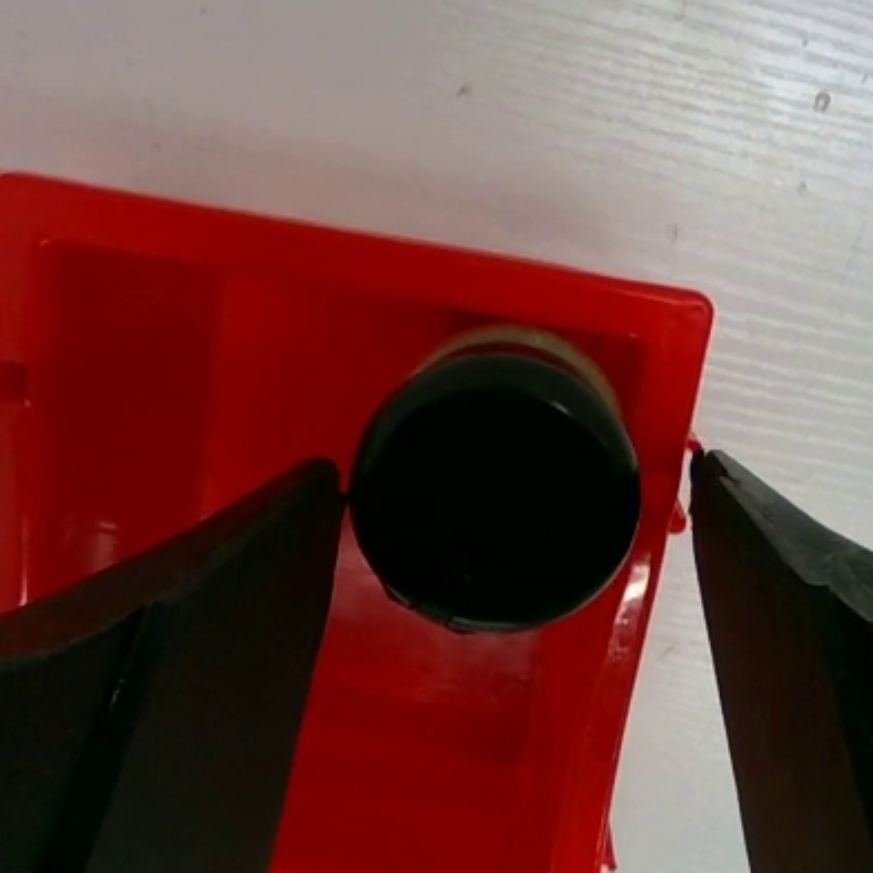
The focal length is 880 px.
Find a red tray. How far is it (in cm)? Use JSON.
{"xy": [419, 776], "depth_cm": 24.3}
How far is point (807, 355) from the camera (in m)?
0.23
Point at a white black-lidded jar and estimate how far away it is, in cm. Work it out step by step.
Position in the image: (493, 491)
Edges: (357, 533), (626, 434)
Size in the image = √((626 − 357)² + (533 − 434)²) = 287 px
Actual size ≈ 4.1 cm
Depth = focal length × actual size / size in the image = 880 × 4.1 / 287 = 12.6 cm
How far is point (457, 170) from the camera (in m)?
0.22
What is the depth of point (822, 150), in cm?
21.8
